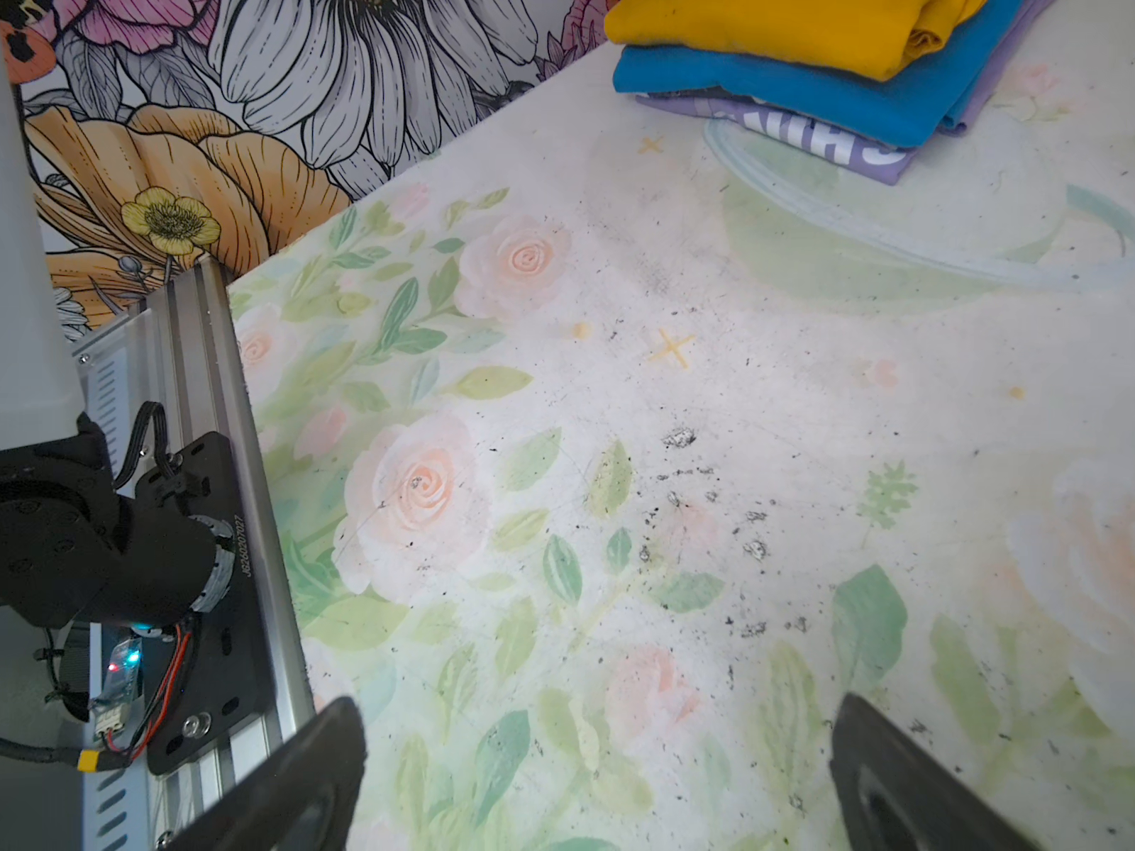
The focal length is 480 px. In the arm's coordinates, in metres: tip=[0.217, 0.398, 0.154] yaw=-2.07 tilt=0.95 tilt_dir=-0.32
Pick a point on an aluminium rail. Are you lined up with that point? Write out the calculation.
Aluminium rail: at (233, 374)
Spot straight below the gripper: (666, 706)
Offset right in the image ≈ -0.334 m
Offset up in the image ≈ 0.226 m
Image right, in the arm's axes = (cos(yaw), sin(yaw)) = (cos(-2.07), sin(-2.07)) = (-0.479, -0.878)
Image up, in the arm's axes = (-sin(yaw), cos(yaw)) = (0.878, -0.479)
Move = offset right × image right + offset up × image up = -0.334 × (-0.479, -0.878) + 0.226 × (0.878, -0.479) = (0.358, 0.185) m
New position = tip + move = (0.217, 0.398) + (0.358, 0.185) = (0.575, 0.583) m
Length of the move = √(0.358² + 0.185²) = 0.403 m
Lined up (within 0.02 m)? 0.403 ≥ 0.02, so no
